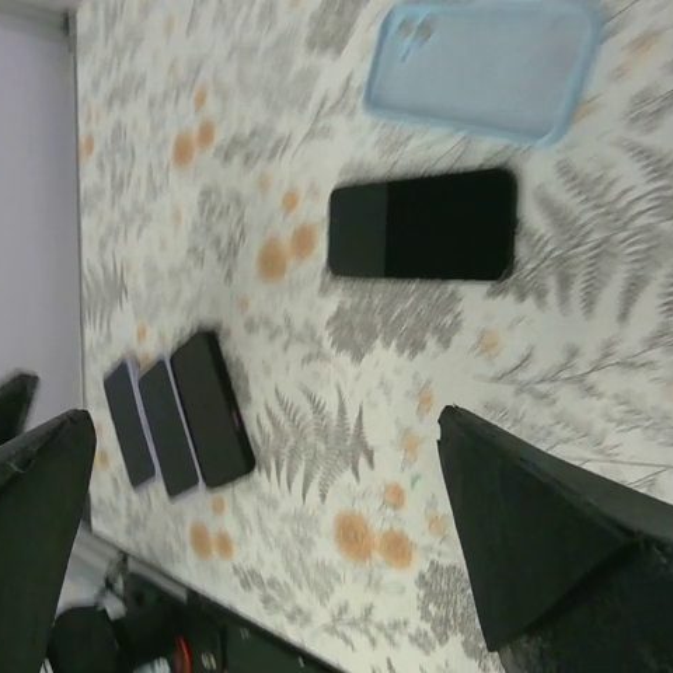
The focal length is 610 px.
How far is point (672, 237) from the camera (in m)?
0.30
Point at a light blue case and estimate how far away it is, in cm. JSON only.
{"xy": [483, 62], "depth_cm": 37.3}
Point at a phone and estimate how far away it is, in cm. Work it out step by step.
Position in the image: (421, 227)
Edges: (422, 177), (422, 278)
Apparent span = 278 - 177 = 101 px
Actual span ≈ 6.7 cm
Distance from the camera = focal length · actual span / apparent span = 610 · 6.7 / 101 = 40.5 cm
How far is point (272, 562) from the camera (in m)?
0.55
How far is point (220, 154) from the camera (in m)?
0.58
